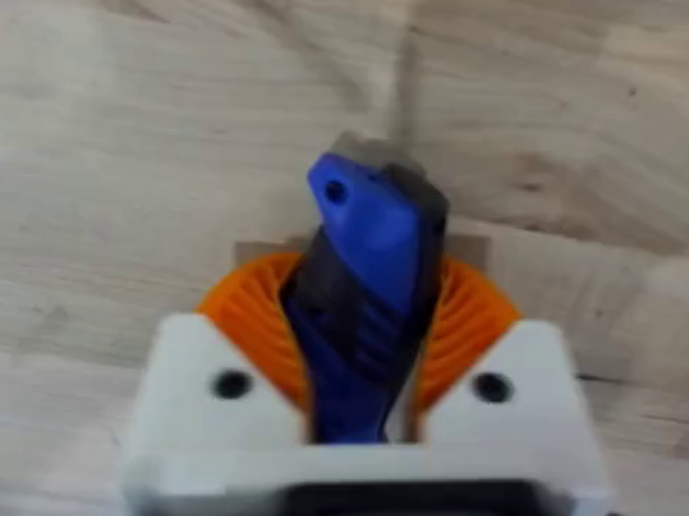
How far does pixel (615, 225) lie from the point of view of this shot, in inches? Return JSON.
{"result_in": 7.2}
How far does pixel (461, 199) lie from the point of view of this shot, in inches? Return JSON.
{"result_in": 7.1}
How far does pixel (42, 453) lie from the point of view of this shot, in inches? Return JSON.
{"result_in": 9.6}
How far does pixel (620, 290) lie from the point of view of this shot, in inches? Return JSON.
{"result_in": 7.6}
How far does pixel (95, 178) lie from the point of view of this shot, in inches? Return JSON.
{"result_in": 7.2}
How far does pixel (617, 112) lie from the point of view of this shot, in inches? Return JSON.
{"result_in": 6.5}
